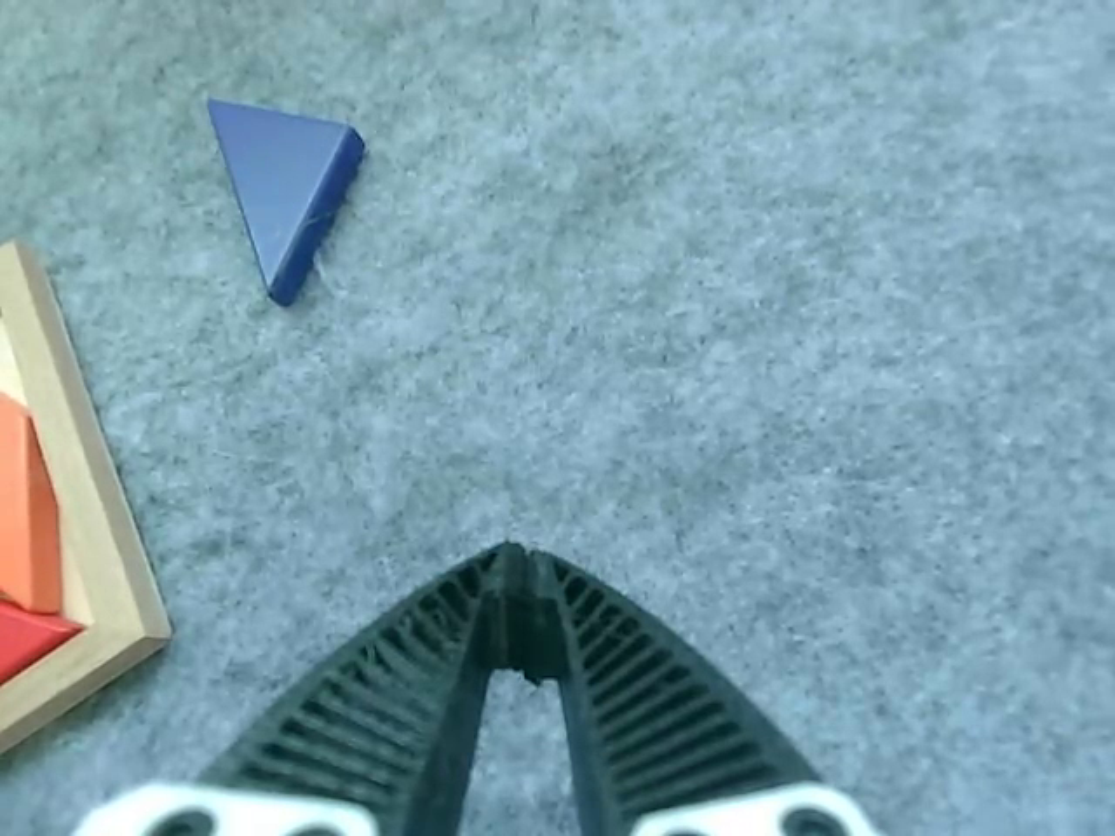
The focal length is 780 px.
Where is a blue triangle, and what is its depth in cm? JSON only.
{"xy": [291, 164], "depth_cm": 19.2}
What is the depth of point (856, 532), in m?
0.14
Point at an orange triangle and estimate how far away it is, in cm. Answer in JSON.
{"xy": [28, 509], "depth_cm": 17.7}
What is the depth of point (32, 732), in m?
0.17
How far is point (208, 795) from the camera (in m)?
0.08
